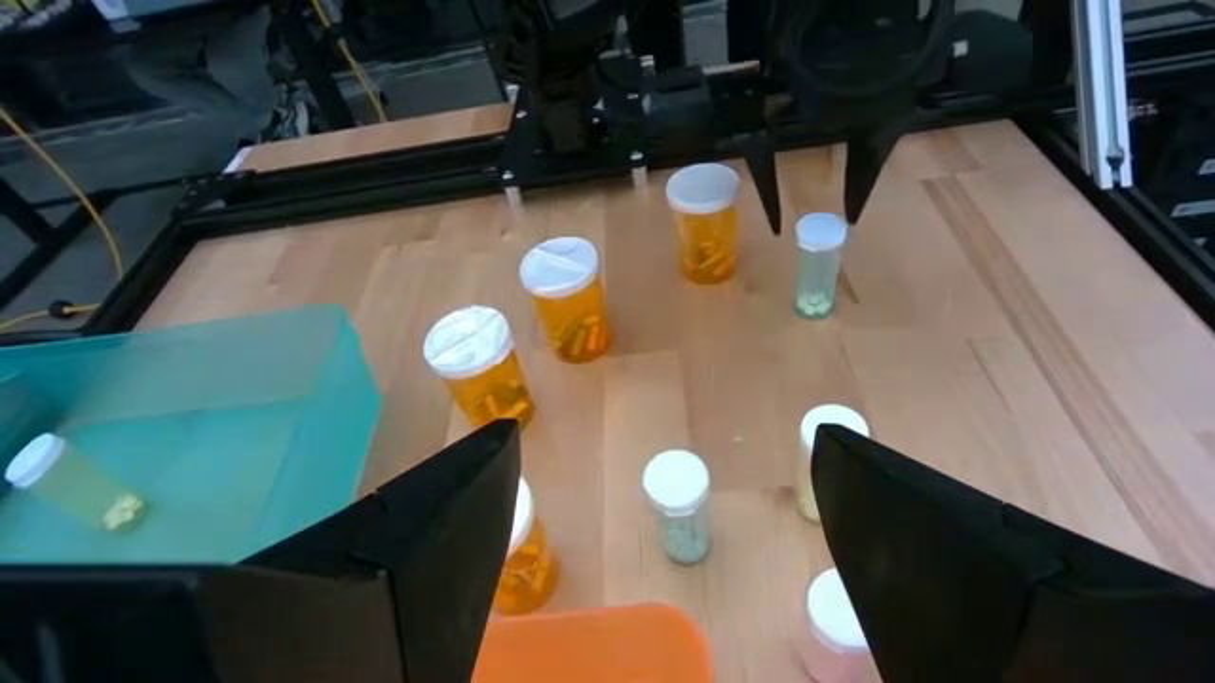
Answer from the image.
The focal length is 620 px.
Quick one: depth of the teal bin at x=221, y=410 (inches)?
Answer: 16.1 in.
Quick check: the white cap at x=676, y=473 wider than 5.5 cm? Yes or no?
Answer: No.
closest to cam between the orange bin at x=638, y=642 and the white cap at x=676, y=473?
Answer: The orange bin.
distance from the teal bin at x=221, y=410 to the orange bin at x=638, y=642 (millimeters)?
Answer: 337 mm.
